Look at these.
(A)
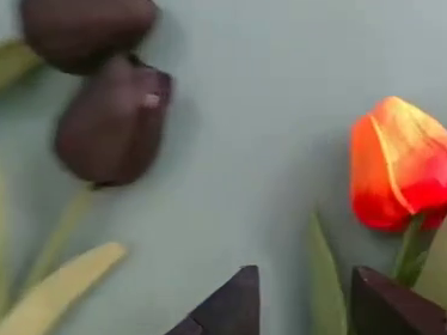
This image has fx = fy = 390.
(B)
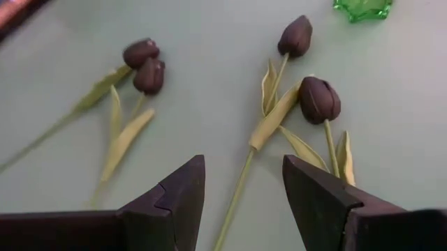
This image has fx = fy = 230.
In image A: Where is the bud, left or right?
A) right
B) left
B) left
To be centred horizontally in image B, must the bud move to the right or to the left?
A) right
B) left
B) left
